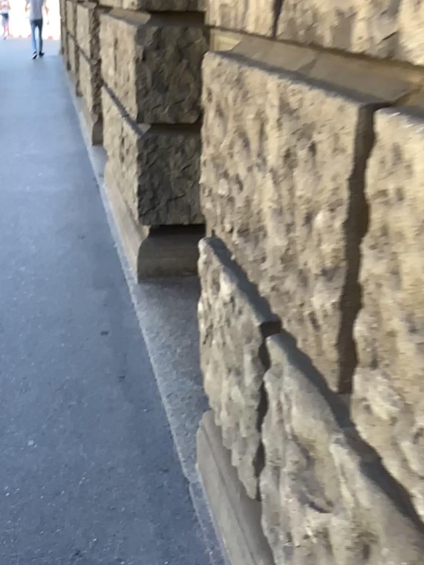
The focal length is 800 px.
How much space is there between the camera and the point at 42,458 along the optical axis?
8.28ft

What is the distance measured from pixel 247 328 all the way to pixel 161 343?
1594 mm

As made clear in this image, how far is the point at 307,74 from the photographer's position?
1.47m

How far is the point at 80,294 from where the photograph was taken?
3.92 meters

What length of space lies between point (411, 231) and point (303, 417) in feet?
1.82

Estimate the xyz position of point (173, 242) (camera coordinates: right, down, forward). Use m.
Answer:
(-0.19, -0.20, 3.99)

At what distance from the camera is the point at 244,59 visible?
1780 mm

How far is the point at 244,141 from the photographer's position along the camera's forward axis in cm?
172

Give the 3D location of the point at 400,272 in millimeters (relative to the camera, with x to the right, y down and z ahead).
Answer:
(228, -13, 973)

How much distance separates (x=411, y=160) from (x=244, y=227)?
83 cm

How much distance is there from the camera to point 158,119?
151 inches

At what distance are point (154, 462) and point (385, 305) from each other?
5.41 ft

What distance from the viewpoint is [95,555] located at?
6.90 ft

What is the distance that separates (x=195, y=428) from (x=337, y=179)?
1.57 m

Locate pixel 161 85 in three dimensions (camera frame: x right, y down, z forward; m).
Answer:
(-0.24, -0.93, 3.76)

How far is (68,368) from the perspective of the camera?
10.3ft

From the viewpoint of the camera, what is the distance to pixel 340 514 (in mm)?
1248
